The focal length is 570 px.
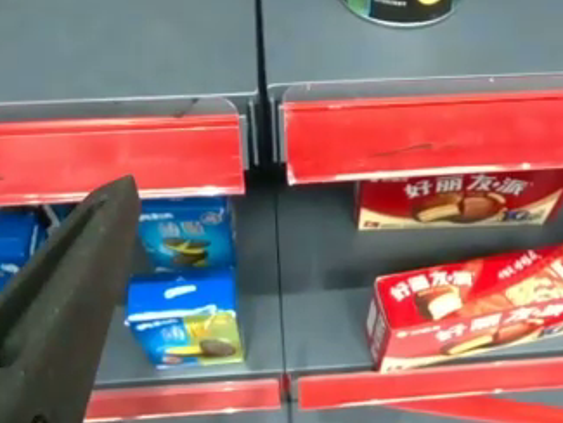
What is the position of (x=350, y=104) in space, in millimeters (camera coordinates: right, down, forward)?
(34, -52, 275)

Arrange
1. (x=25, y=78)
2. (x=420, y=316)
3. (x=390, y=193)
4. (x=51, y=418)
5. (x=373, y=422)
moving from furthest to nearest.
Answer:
(x=373, y=422) → (x=390, y=193) → (x=420, y=316) → (x=25, y=78) → (x=51, y=418)

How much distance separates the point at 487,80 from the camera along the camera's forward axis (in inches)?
10.92

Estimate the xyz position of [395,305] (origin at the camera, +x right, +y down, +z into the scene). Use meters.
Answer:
(0.107, 0.088, 0.524)

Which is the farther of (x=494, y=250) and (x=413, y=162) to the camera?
(x=494, y=250)

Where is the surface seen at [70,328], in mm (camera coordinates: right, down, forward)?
(-33, 18, 90)

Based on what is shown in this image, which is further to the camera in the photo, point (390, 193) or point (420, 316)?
point (390, 193)

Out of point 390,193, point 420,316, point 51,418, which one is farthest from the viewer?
point 390,193

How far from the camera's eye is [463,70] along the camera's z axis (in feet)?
0.919

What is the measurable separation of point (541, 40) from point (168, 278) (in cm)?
36.7

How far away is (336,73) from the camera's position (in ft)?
0.929

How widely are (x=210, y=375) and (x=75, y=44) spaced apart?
0.389m

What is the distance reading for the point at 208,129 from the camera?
277mm

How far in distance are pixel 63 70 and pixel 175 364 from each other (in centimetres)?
37.6

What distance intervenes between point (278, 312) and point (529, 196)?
1.041ft

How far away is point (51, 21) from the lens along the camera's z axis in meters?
0.304

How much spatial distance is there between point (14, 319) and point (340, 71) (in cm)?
22.6

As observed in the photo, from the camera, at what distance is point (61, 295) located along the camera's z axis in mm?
89

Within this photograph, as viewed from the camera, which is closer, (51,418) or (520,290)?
(51,418)

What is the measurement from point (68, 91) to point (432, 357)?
0.449 metres

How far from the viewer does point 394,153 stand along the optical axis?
0.936 ft

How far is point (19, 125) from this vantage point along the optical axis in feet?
0.888

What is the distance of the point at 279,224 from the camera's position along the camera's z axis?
2.276 feet
